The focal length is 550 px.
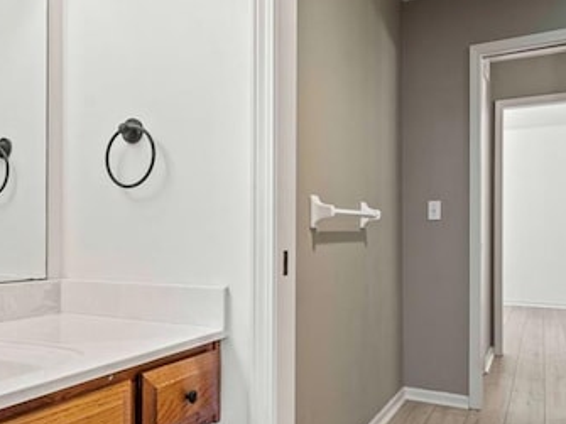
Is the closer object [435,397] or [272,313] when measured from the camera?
[272,313]

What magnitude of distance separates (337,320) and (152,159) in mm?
1241

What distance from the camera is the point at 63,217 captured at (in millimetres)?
1560

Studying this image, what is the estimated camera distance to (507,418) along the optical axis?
3101 mm

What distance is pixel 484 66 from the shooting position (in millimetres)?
3467

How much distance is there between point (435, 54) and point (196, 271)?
2.58 meters

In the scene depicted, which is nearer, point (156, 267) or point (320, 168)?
point (156, 267)

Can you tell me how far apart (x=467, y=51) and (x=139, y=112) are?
247 cm

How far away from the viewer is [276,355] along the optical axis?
1.35 meters

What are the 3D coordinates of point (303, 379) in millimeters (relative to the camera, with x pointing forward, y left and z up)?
(2032, -66, -606)

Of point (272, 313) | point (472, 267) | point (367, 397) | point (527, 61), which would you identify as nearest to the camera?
point (272, 313)

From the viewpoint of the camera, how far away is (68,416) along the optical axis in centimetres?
87

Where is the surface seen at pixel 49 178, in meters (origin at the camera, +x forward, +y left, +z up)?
(1.53, 0.67, 0.10)

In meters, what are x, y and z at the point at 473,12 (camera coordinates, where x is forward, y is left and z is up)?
(3.36, -1.09, 1.15)

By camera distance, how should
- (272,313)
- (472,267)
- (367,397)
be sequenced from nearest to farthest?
1. (272,313)
2. (367,397)
3. (472,267)

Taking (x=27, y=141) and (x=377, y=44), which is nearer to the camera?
(x=27, y=141)

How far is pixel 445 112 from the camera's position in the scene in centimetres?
339

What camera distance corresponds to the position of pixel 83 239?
1.53 metres

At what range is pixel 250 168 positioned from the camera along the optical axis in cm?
132

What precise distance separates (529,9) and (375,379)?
2.20m

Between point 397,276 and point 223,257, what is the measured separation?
2.19 meters

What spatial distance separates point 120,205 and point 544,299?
724 centimetres

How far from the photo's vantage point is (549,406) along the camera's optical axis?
3312 millimetres
